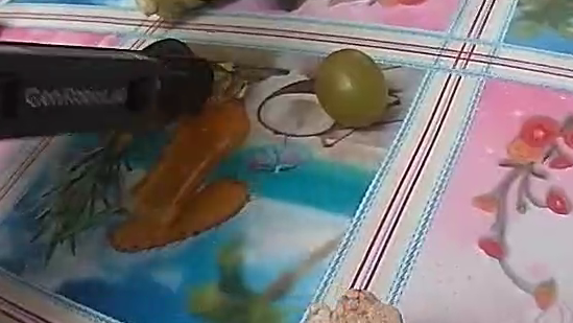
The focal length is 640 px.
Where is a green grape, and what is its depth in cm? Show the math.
Pixel: (351, 87)
Endpoints: (338, 50), (364, 126)
Size in pixels = sqrt((364 - 338)^2 + (126 - 50)^2) = 80 px
True size: about 2.6 cm
Distance = focal length * true size / size in pixels = 640 * 2.6 / 80 = 20.8 cm
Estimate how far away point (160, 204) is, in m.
0.204
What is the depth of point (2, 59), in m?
0.118
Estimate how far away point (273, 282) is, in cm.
17.7
